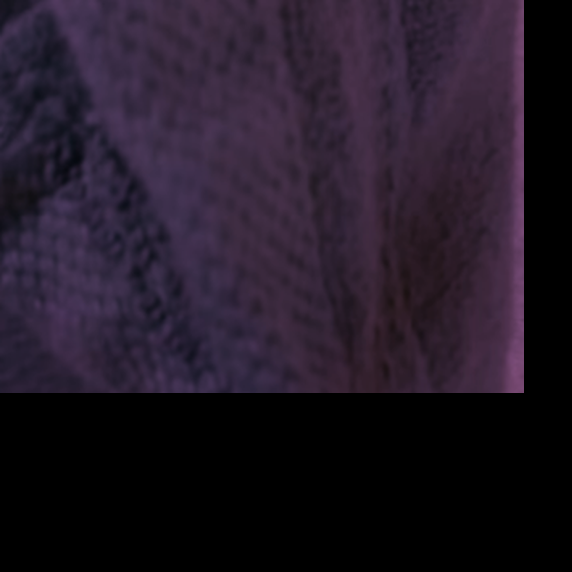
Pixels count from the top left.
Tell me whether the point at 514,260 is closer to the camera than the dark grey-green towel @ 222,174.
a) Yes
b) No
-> b
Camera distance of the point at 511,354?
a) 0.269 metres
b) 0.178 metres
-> b
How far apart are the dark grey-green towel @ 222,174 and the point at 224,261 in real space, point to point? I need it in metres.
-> 0.006 metres.
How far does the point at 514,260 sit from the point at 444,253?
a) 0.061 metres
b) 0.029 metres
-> b
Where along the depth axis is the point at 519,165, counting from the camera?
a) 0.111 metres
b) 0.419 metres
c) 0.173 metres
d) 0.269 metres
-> c
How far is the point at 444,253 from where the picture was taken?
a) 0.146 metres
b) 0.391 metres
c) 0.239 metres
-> a
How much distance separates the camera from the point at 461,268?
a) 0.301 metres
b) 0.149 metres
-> b
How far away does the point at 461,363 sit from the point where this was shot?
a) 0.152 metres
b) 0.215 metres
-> a
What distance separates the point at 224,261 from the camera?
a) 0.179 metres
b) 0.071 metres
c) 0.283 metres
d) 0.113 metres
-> b
